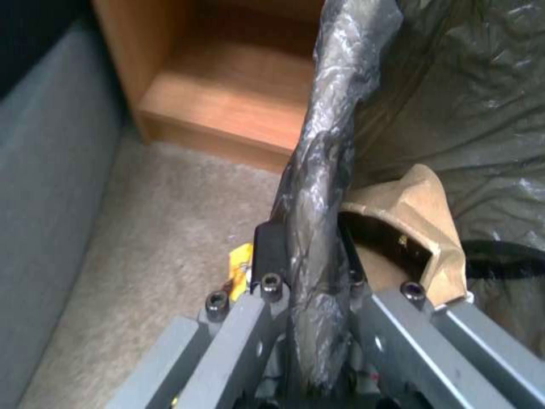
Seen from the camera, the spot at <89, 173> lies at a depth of 412 millimeters.
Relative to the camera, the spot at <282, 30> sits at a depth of 581 millimeters.
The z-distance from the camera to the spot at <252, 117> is 469 millimeters.
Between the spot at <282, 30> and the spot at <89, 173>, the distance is 415 millimeters.
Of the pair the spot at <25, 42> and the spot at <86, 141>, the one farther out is the spot at <86, 141>.
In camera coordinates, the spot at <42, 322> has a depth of 354 millimeters.
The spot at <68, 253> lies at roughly 386 millimeters from the camera.
